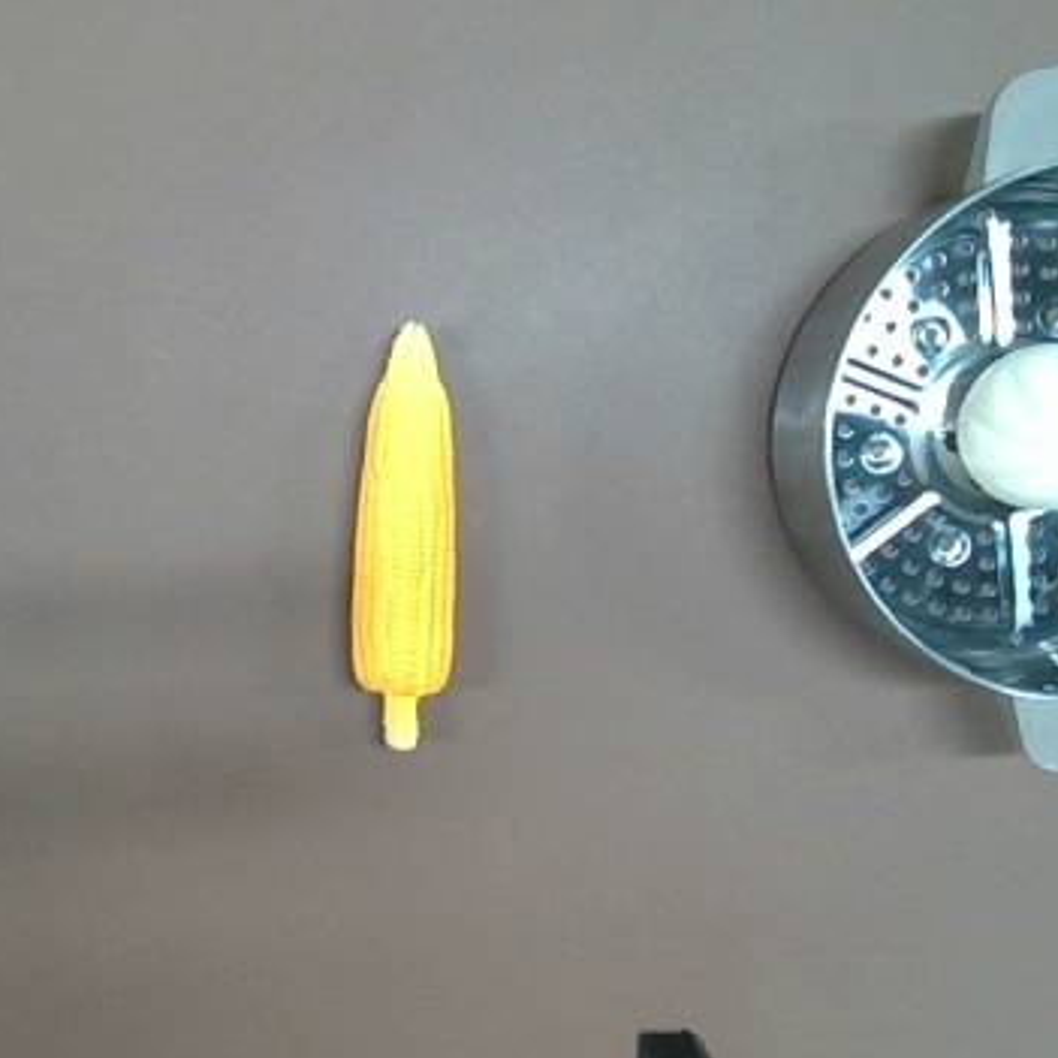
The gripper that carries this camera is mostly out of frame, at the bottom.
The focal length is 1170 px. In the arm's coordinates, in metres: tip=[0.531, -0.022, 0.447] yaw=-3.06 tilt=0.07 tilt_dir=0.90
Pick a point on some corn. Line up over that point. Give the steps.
Corn: pixel (405, 519)
Spot straight below the gripper: (383, 612)
Gap right in the picture ≈ 0.011 m
Gap up in the picture ≈ 0.044 m
Picture right, in the arm's axes = (cos(yaw), sin(yaw)) = (cos(-3.06), sin(-3.06)) = (-0.997, -0.082)
Picture up, in the arm's axes = (-sin(yaw), cos(yaw)) = (0.082, -0.997)
Move = gap right × picture right + gap up × picture up = 0.011 × (-0.997, -0.082) + 0.044 × (0.082, -0.997) = (-0.007, -0.045) m
New position = tip + move = (0.531, -0.022) + (-0.007, -0.045) = (0.524, -0.067) m
Length of the move = √((-0.007)² + (-0.045)²) = 0.046 m
Already lined up (within 0.02 m)? 0.046 ≥ 0.02, so no
